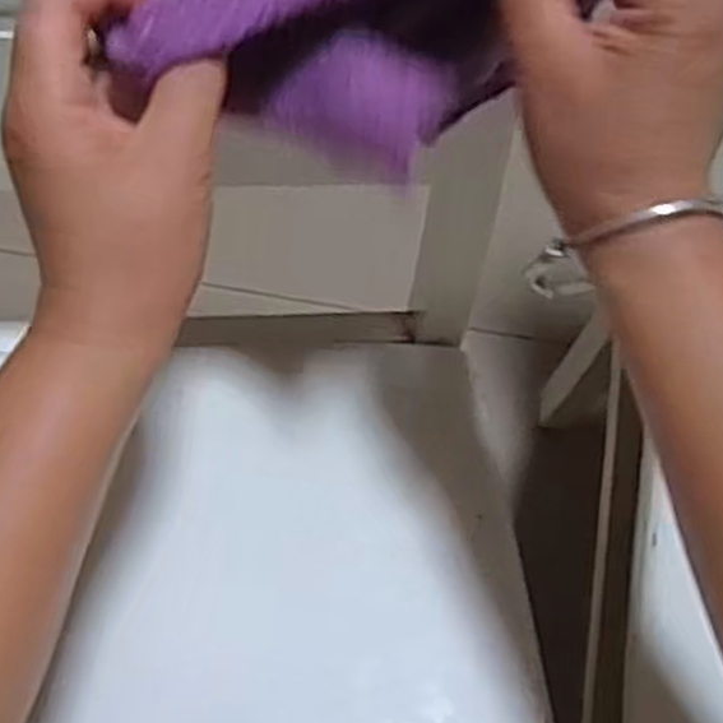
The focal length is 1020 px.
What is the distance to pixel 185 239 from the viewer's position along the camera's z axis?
32.3 centimetres

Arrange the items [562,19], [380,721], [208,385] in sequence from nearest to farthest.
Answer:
[562,19] → [380,721] → [208,385]

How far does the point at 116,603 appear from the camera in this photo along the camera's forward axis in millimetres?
508

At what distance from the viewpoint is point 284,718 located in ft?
1.622

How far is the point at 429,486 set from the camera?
1.802 ft

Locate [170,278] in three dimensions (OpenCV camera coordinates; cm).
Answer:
(-6.1, -2.7, 32.4)

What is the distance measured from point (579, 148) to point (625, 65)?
0.093 feet

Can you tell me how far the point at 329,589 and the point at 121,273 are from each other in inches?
10.05

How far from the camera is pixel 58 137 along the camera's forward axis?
305 mm

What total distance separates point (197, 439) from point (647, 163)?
0.310 m

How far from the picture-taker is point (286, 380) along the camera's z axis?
1.850ft

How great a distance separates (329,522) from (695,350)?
0.857 ft

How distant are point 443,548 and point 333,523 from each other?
59 millimetres

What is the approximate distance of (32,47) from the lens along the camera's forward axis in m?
0.307

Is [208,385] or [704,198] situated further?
[208,385]

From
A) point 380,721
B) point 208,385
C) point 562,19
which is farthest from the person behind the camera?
point 208,385

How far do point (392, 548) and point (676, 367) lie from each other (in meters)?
0.245

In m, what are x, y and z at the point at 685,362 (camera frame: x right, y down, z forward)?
(0.102, 0.000, 0.320)

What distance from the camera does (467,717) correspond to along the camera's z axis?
498mm

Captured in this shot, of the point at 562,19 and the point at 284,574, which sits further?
the point at 284,574

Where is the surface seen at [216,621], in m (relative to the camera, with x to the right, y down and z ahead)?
(-0.072, 0.128, 0.509)

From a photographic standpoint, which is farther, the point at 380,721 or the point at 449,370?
the point at 449,370

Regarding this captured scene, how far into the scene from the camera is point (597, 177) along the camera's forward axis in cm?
31.4
